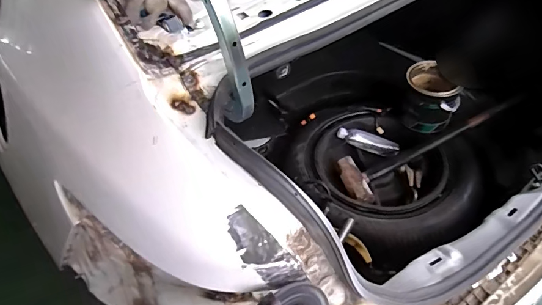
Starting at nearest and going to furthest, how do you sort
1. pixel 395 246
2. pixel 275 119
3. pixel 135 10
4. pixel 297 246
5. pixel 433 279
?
pixel 297 246 → pixel 135 10 → pixel 433 279 → pixel 395 246 → pixel 275 119

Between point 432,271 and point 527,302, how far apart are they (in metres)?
0.317

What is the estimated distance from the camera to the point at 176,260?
0.439m

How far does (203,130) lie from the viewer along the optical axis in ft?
1.739

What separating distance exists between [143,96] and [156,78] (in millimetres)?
44

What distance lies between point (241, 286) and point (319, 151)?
859 mm

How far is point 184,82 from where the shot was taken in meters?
0.543

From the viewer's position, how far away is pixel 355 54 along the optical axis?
4.454ft

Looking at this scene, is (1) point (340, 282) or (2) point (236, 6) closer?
(1) point (340, 282)

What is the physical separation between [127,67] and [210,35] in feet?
0.434

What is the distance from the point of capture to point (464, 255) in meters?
0.703

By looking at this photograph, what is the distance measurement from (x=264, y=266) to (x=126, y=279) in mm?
368

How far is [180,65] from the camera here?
54.5cm

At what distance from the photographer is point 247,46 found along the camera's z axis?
0.563 m

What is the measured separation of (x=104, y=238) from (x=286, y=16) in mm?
440

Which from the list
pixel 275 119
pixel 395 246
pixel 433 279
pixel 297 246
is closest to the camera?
pixel 297 246

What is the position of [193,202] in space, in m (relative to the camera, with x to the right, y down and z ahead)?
(-0.091, 0.059, 0.453)

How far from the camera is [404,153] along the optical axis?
1154mm

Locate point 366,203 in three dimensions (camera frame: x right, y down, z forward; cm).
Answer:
(26.0, 13.9, 104.2)

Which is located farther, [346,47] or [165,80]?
[346,47]

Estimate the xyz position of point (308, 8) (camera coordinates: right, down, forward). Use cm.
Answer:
(5.8, -22.3, 59.5)

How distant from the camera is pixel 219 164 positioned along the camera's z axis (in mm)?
498

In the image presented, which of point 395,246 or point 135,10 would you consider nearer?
point 135,10
